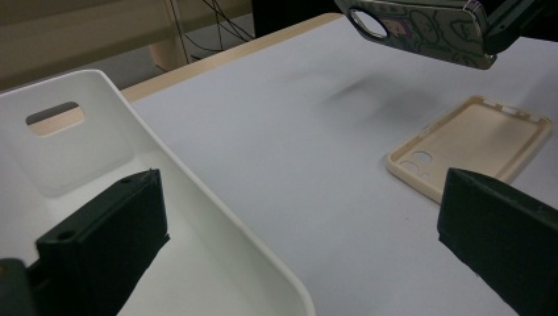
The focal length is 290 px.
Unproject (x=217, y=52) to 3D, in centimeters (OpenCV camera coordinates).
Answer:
(-47.4, -82.8, 221.6)

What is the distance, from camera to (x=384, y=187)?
24.8 cm

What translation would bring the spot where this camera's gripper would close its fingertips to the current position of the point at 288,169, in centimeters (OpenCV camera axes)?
(0.0, 0.3, 15.9)

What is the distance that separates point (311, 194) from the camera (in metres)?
0.247

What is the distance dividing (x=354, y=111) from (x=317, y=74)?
10.8cm

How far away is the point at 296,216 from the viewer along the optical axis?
23.0 centimetres

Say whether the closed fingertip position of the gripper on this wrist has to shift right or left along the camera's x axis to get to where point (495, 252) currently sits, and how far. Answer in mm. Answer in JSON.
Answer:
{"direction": "right", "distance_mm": 45}

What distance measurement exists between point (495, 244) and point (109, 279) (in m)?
0.094

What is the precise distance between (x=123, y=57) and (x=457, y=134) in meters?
2.626

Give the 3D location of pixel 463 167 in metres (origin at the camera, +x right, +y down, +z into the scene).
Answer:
(0.168, 0.008, 0.258)

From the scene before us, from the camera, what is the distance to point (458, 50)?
0.252 m

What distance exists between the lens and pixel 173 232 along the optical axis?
0.228 m

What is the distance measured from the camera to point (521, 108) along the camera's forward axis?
324 millimetres

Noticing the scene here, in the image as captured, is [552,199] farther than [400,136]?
No

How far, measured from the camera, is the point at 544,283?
62mm

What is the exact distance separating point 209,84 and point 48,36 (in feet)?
4.426

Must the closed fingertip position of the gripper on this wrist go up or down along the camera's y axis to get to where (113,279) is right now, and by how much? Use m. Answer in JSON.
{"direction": "down", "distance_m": 0.021}

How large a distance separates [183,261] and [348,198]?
139 millimetres

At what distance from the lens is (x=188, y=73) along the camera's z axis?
50.0 centimetres

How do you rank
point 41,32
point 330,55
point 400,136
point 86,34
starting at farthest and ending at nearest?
point 86,34, point 41,32, point 330,55, point 400,136

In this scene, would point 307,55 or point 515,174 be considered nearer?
point 515,174

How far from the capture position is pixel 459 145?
0.282m

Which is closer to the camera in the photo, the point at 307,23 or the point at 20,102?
the point at 20,102

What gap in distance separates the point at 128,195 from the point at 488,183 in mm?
94

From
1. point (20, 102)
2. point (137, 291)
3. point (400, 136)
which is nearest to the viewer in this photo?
point (137, 291)

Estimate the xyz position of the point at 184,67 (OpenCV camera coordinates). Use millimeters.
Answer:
(-171, -165, 518)

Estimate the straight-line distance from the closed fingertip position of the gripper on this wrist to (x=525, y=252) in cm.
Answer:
6.9
